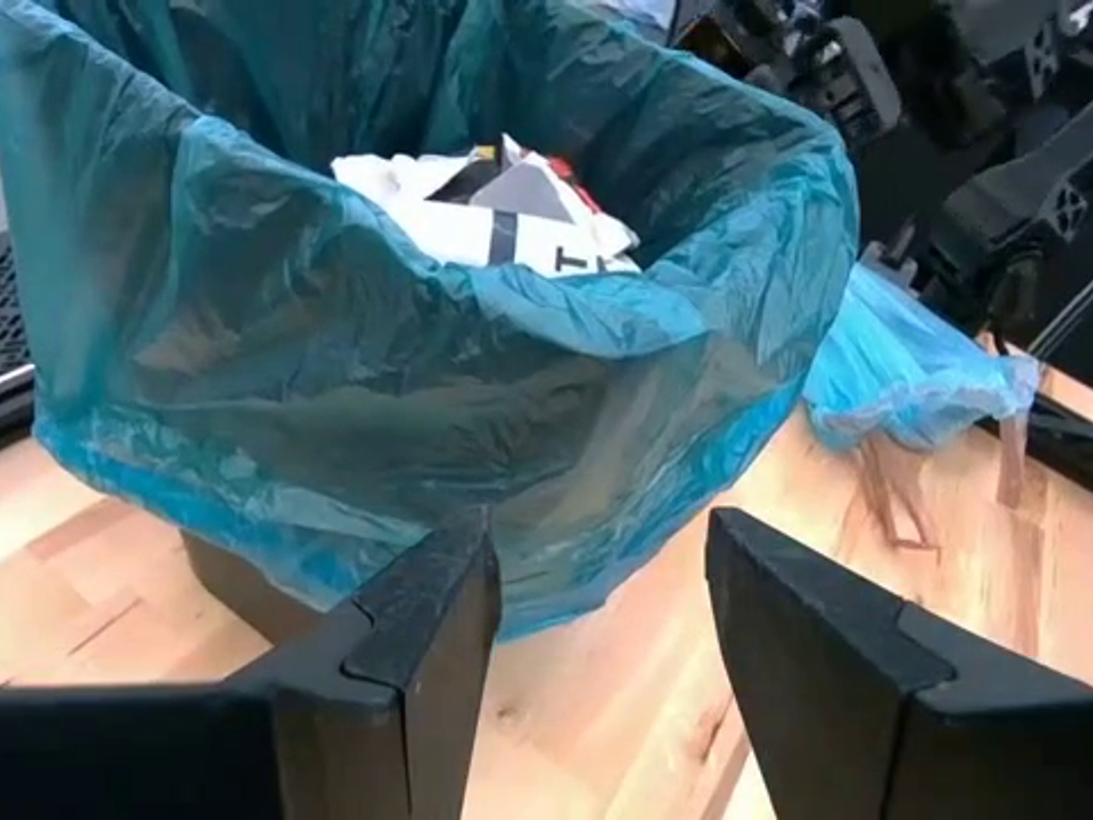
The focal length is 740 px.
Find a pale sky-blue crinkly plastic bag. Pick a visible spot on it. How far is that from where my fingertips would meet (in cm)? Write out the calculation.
Where the fingertips would meet: pixel (606, 546), depth ≈ 11.0 cm
Pale sky-blue crinkly plastic bag: pixel (317, 388), depth ≈ 15.6 cm
Ahead = object depth - fingertip depth = 15.6 - 11.0 = 4.6 cm
Right of the fingertips ≈ -5.7 cm
Down from the fingertips ≈ -2.5 cm
Total distance = √(ahead² + right² + down²) = √(4.6² + (-5.7)² + (-2.5)²) = 7.7 cm
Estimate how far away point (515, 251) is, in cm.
23.4
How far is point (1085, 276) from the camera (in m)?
2.21
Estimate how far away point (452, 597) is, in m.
0.08
